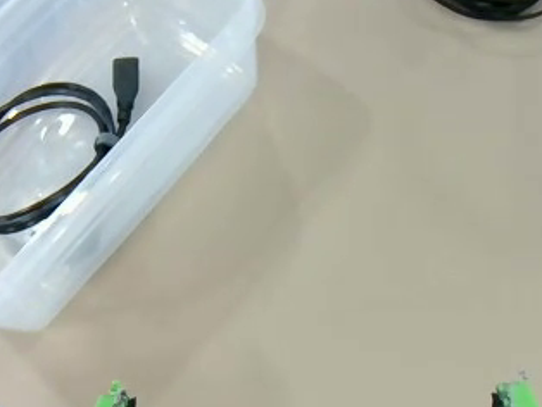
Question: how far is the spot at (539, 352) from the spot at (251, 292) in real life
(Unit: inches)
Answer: 8.6 in.

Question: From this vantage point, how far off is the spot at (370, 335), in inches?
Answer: 17.3 in.

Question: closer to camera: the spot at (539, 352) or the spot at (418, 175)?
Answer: The spot at (539, 352).

